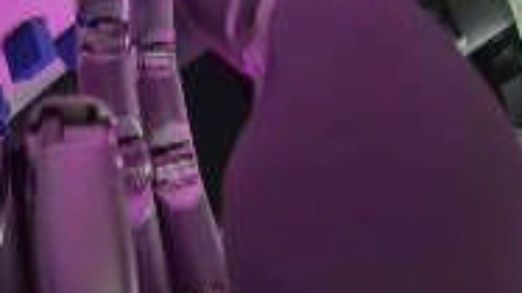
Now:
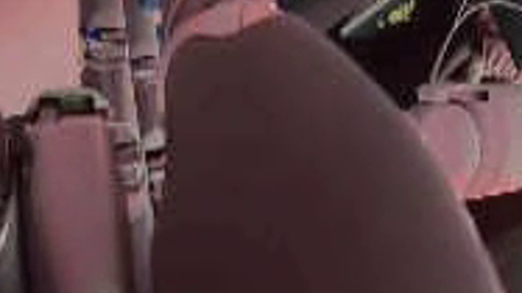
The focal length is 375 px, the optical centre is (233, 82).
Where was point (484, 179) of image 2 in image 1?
hidden
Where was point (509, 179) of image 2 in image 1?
hidden
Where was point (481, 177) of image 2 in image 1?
hidden
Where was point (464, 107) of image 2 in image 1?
hidden
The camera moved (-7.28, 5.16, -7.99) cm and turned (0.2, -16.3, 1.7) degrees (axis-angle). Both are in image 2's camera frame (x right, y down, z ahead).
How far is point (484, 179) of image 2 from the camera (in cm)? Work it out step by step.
Same point in image 1: hidden, so can't triangulate
Estimated depth ~ 36.2 cm
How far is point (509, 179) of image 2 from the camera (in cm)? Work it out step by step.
Same point in image 1: hidden, so can't triangulate
Estimated depth ~ 36.1 cm
